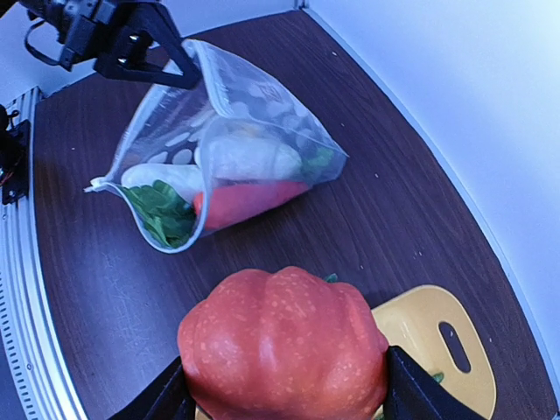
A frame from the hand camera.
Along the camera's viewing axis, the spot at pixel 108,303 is 14.1 inches out.
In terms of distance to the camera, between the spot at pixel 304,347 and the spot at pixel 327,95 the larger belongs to the spot at pixel 327,95.
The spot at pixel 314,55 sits 22.6 inches from the camera.
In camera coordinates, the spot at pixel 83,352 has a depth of 12.8 inches.
